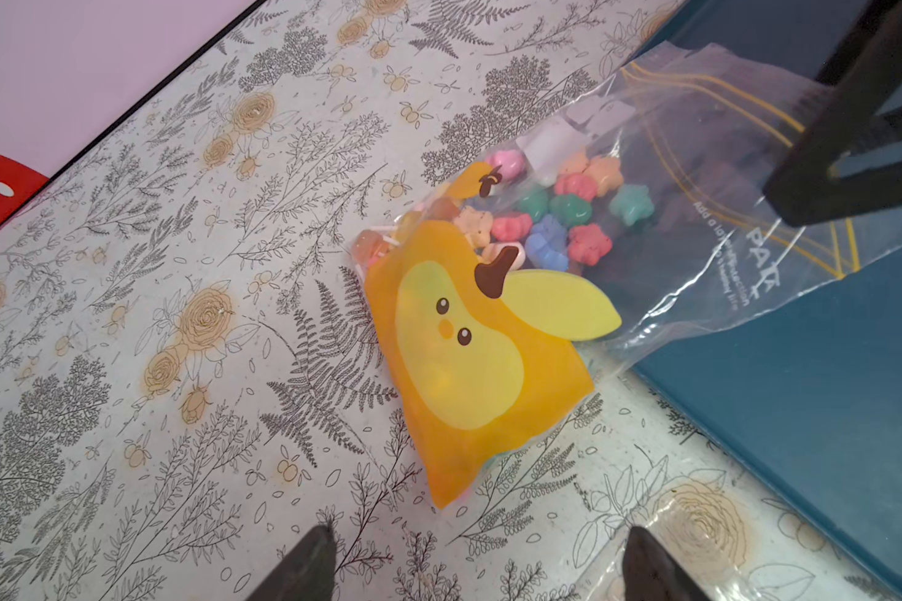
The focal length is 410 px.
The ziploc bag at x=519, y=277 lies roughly 101 mm from the fingertips.
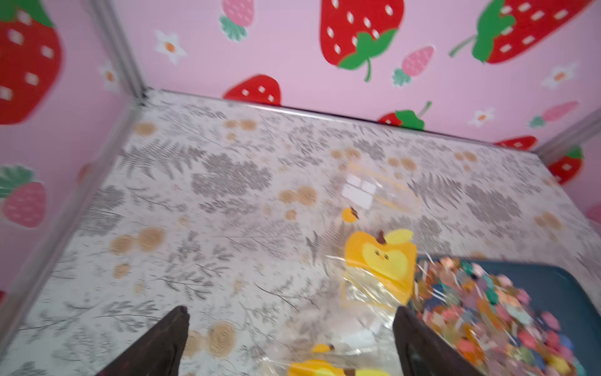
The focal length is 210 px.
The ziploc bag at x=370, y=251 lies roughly 284 mm from the fingertips.
